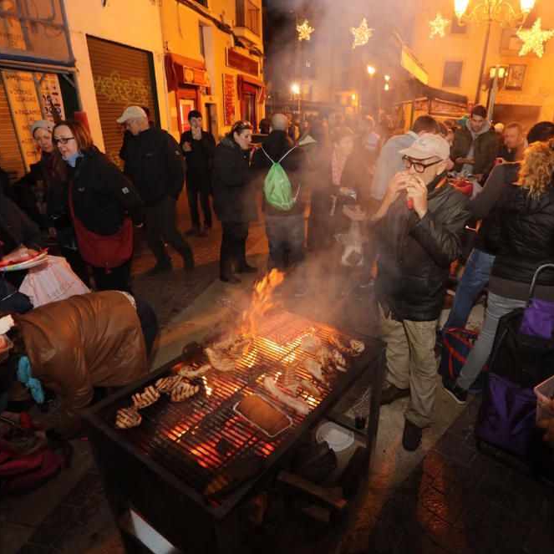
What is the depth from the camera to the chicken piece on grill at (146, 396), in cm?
220.1
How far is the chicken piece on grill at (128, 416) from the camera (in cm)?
205.9
